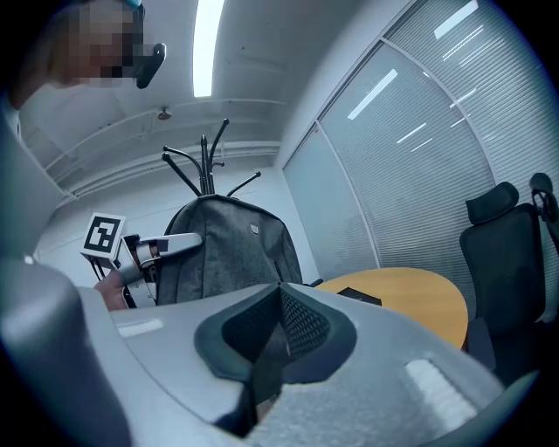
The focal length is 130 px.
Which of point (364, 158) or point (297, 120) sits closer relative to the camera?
point (364, 158)

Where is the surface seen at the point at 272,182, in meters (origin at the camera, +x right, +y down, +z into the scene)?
(-0.129, -0.671, 2.271)

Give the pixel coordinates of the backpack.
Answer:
(231,248)

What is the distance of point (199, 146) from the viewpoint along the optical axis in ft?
5.284

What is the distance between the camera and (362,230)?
3.805 feet

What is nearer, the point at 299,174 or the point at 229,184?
the point at 299,174

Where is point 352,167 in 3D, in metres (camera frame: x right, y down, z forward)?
(0.675, -0.496, 1.102)

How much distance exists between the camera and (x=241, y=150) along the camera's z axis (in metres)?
1.921

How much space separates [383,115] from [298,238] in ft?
5.930

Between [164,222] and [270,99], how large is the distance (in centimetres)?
242.0

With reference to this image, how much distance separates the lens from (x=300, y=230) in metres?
2.083

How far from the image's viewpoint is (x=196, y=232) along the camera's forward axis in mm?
216

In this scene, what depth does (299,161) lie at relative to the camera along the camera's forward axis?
5.865 ft

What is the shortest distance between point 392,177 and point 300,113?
55.17 inches

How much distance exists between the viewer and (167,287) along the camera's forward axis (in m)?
0.144

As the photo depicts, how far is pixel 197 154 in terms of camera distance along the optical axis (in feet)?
5.458

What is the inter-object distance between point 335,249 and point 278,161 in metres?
1.741

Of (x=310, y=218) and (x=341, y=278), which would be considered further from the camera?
(x=310, y=218)
